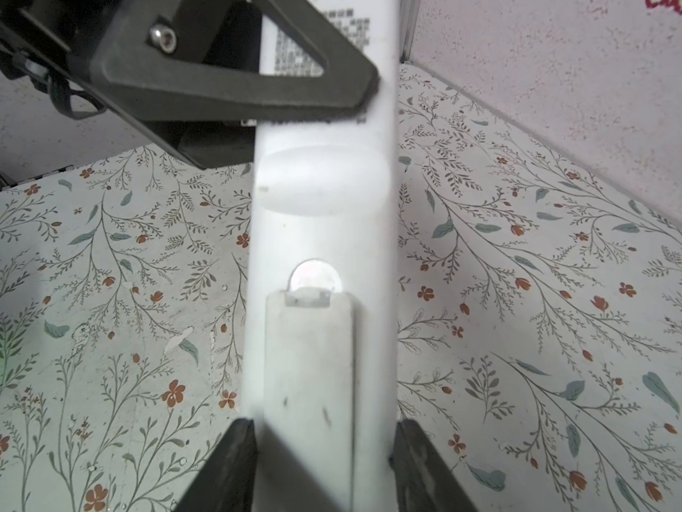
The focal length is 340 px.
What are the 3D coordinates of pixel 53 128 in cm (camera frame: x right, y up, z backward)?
(-41.4, 17.2, -46.8)

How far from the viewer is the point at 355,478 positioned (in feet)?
0.300

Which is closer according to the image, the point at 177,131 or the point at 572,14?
the point at 177,131

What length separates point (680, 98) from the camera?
1.393 feet

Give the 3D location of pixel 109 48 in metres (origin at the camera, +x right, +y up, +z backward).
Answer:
(-0.068, 0.057, -0.095)

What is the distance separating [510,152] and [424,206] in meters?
0.183

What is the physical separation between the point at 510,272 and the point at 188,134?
352mm

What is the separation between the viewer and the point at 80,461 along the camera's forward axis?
254 millimetres

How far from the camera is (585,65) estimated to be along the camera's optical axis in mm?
485

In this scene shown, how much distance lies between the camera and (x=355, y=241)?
103 millimetres

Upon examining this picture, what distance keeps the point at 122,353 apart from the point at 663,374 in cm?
48.6

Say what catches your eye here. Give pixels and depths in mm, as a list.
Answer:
- dark code sticker [300,45]: 109 mm
- battery cover [309,370]: 94 mm

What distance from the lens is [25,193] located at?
0.412m

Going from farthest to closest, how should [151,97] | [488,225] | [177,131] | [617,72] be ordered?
1. [617,72]
2. [488,225]
3. [177,131]
4. [151,97]

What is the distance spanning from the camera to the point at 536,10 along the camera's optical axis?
505 mm

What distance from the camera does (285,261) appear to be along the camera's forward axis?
0.105 metres

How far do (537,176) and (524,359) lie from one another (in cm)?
26.6

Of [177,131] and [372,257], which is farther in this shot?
[177,131]
